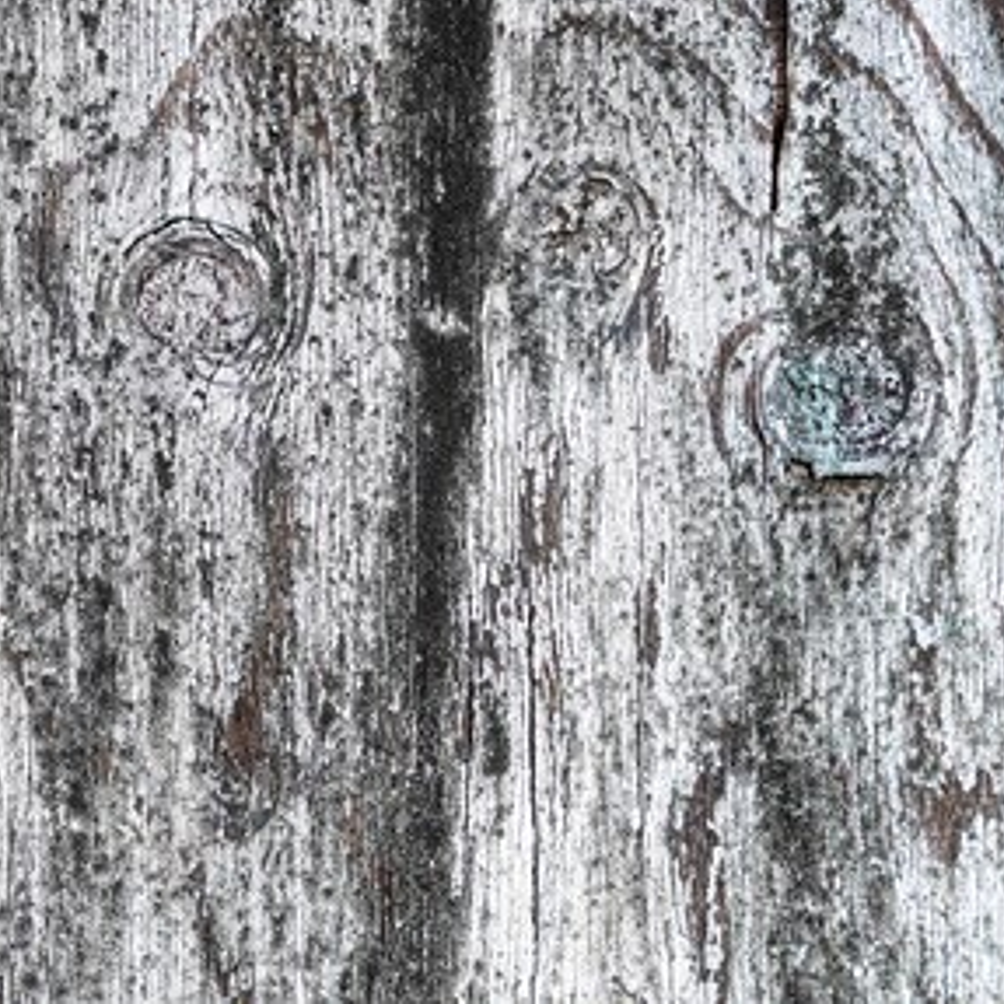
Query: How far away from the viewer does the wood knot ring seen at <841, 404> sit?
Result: 46.0 centimetres
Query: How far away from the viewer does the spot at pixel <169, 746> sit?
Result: 45.8 centimetres
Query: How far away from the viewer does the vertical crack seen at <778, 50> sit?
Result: 46.2 centimetres
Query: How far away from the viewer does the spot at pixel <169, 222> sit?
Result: 46.1 centimetres
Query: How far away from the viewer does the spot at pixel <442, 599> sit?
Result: 46.0 centimetres
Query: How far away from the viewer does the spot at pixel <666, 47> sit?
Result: 46.2 centimetres
